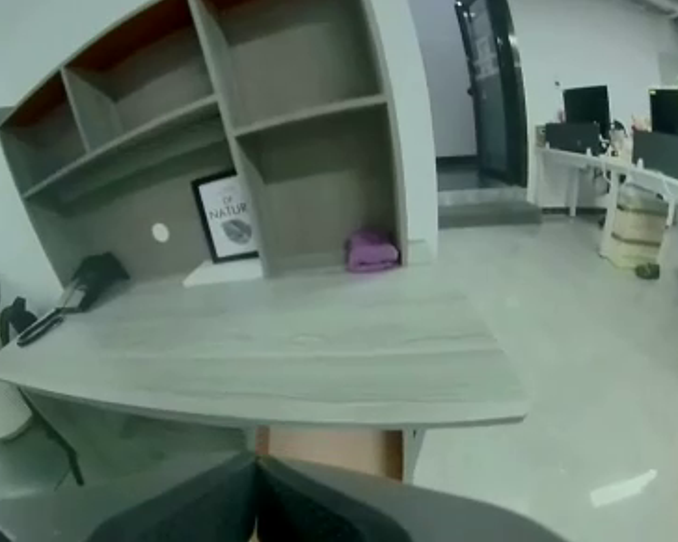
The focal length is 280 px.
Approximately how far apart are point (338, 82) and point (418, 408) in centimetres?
54.4

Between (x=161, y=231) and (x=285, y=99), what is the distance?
0.43 m

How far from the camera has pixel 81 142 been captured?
492 mm

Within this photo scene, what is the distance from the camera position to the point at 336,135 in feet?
1.78

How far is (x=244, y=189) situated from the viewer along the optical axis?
46.2 cm

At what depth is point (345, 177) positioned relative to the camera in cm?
57.7

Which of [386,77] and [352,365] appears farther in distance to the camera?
[386,77]

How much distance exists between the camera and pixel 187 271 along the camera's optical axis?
2.111 feet

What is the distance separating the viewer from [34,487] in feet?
1.23

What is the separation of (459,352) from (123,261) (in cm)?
81.8

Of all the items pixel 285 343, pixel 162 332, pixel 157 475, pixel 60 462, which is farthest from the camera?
pixel 60 462

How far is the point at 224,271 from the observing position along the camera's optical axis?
58.4cm

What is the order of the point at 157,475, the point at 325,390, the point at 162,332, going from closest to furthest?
the point at 157,475
the point at 325,390
the point at 162,332

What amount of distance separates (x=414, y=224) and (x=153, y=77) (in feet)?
2.11

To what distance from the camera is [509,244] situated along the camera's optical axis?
2.50 meters

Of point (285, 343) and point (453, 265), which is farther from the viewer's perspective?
point (453, 265)

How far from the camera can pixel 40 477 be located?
1.340 ft

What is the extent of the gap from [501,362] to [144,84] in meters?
0.79

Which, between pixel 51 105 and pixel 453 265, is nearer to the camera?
pixel 51 105

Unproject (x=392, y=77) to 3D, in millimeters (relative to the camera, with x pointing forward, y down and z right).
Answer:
(494, -356, 113)

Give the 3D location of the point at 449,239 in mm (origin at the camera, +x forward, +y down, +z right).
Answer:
(2728, -306, 1048)

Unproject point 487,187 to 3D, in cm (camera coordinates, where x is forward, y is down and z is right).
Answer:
(323.9, -97.0, 172.2)

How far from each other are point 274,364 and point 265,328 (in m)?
0.08
